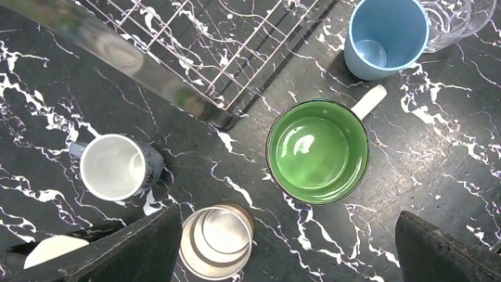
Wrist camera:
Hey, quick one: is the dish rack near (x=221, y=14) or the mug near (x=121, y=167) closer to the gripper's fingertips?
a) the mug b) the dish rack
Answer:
a
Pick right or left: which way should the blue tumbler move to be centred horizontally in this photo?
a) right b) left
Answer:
b
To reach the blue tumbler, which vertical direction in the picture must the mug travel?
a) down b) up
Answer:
b
